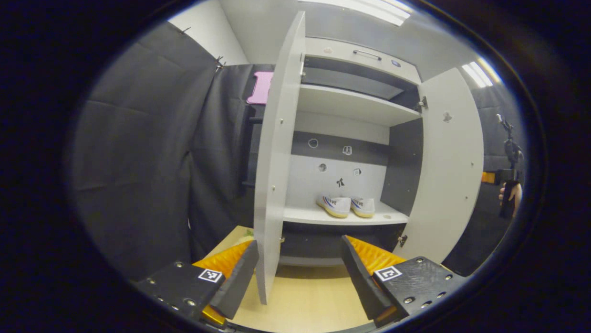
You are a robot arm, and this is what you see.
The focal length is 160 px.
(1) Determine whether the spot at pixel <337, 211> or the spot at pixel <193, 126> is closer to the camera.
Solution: The spot at pixel <337, 211>
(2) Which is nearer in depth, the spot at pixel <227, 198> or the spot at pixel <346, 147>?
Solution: The spot at pixel <346, 147>
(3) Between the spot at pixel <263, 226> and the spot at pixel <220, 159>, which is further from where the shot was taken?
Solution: The spot at pixel <220, 159>
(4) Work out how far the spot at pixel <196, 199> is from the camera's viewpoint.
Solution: 869 millimeters
